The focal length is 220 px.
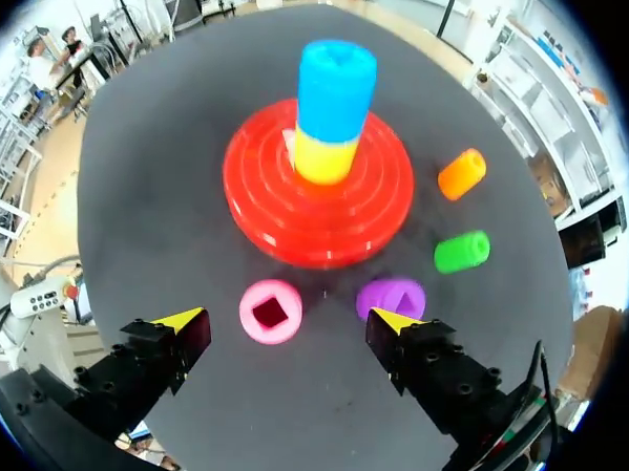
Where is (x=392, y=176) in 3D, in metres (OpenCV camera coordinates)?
(0.066, -0.049, 0.176)

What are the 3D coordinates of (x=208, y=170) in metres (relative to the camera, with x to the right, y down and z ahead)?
(-0.102, -0.064, 0.192)

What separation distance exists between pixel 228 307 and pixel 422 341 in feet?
0.481

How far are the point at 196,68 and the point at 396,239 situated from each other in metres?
0.374

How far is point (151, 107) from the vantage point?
21.4 cm

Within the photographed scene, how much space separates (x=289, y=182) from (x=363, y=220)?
2.51 inches

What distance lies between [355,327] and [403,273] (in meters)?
0.063

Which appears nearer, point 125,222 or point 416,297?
point 416,297

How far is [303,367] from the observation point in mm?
156

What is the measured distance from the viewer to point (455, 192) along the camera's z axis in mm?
195

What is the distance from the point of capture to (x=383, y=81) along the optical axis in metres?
0.250

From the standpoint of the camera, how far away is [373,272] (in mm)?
180

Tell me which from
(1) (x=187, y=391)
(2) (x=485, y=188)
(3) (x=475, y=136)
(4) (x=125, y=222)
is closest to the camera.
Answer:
(1) (x=187, y=391)

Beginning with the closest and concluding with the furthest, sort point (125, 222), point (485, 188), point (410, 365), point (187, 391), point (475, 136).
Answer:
1. point (410, 365)
2. point (187, 391)
3. point (125, 222)
4. point (485, 188)
5. point (475, 136)

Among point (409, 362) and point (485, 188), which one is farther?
point (485, 188)

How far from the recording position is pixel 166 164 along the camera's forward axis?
191 mm

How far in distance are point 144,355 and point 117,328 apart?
0.599 ft

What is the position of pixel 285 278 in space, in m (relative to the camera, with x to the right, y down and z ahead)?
(-0.023, 0.034, 0.173)

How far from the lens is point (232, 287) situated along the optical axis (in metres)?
0.167

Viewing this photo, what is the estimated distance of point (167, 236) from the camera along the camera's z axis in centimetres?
17.2

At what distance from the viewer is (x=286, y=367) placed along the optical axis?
15.5 centimetres

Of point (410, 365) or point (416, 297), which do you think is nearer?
point (410, 365)
